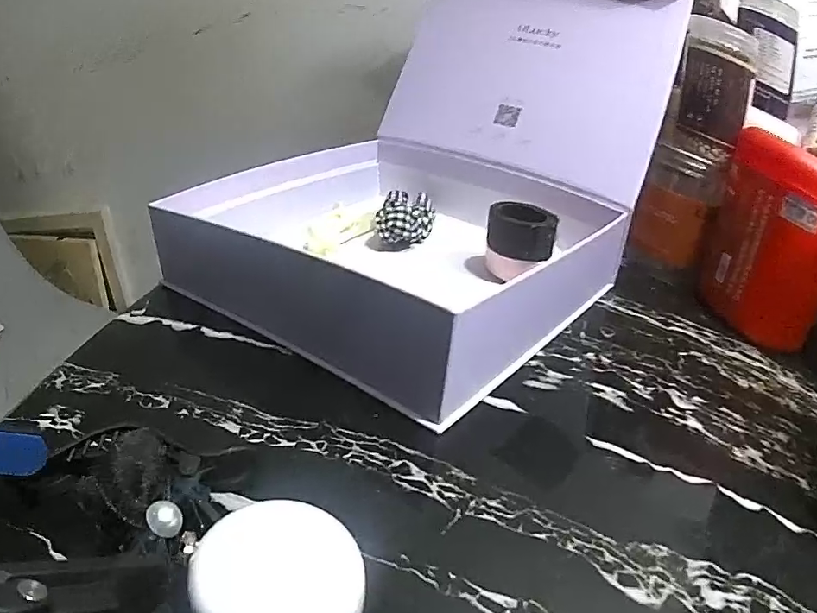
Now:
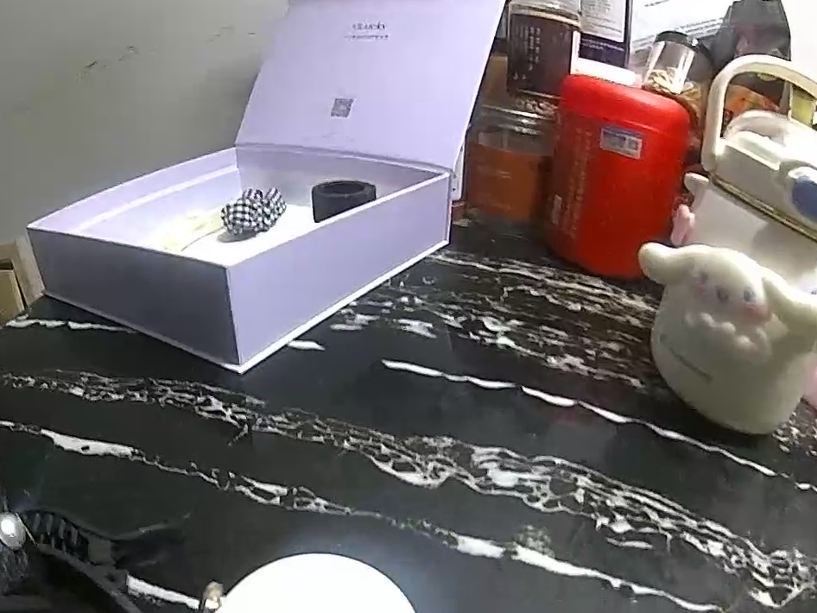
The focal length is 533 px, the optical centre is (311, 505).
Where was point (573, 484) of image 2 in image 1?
[767, 607]
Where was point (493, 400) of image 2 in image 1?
[695, 499]
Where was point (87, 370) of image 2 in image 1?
[240, 400]
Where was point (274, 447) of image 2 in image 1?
[493, 541]
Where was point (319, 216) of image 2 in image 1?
[500, 244]
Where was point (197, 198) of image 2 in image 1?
[336, 192]
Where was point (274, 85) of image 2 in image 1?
[425, 77]
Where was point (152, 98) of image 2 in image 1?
[267, 73]
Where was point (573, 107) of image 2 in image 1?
[754, 164]
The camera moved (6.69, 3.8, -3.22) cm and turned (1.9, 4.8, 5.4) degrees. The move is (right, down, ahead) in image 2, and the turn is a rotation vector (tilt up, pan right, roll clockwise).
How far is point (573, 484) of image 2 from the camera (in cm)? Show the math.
Same point in image 1: (767, 607)
Lens distortion: too large to triangulate
Depth by eye ~ 19.9 cm
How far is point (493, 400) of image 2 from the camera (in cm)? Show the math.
Same point in image 1: (695, 499)
Lens distortion: too large to triangulate
Depth by eye ~ 23.6 cm
